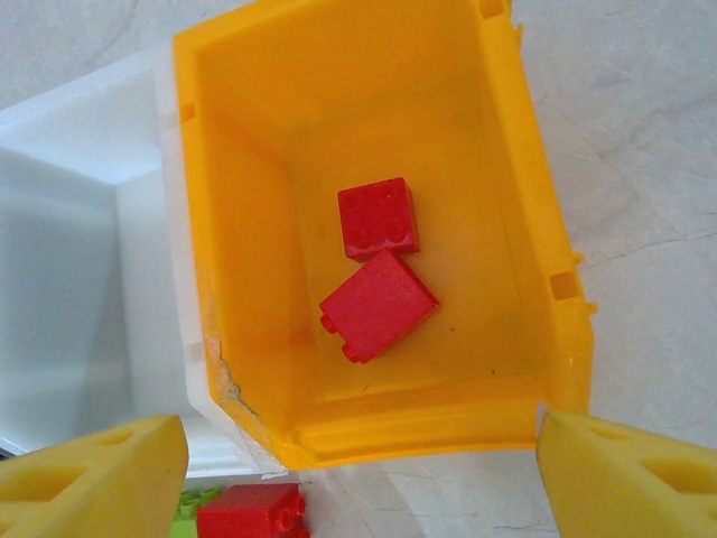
- Which of the red lego @ (254, 510) or the red block @ (376, 307) leaves more empty space between itself and the top of the image?
- the red lego
- For someone standing across from the camera and looking straight back at it, is the red lego @ (254, 510) to the right or left of the red block @ (376, 307)?
- right
- For 'the gripper does not have the red lego @ (254, 510) on its ___ side' to be inaccurate in the camera view, which word goes in the blank, right or left?
- left
